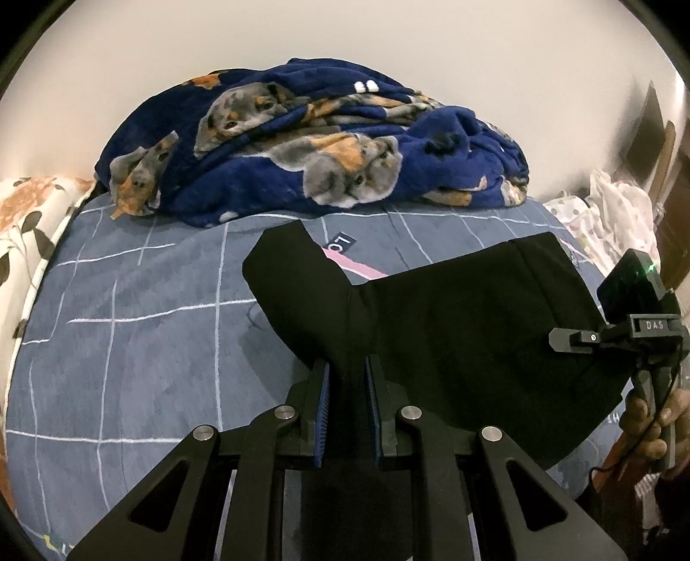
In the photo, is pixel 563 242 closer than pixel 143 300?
No

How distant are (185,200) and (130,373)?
213mm

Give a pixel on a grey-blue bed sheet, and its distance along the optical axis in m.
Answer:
[129,324], 0.197 m

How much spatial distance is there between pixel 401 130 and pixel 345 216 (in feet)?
0.568

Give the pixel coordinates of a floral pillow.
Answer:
(30, 216)

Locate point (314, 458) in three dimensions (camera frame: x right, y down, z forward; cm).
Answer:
(-0.9, 4.9, 6.6)

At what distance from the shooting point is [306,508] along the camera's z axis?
110mm

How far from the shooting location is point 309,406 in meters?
0.086

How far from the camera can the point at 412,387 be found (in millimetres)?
157

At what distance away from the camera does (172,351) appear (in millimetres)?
196

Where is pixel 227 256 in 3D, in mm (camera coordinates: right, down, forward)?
(-130, -38, 272)

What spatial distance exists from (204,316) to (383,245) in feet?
0.740

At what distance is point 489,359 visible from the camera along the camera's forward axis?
0.167 metres

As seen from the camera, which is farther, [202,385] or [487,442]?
[202,385]

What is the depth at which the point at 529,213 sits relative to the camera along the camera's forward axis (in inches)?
20.62

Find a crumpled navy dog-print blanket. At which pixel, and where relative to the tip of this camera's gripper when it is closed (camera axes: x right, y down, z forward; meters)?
[310,143], offset (-0.044, -0.225, 0.169)

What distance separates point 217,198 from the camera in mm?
280

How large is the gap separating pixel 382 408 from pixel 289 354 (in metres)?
0.151

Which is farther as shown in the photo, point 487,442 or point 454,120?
point 454,120

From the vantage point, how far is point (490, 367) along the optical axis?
16.4 centimetres
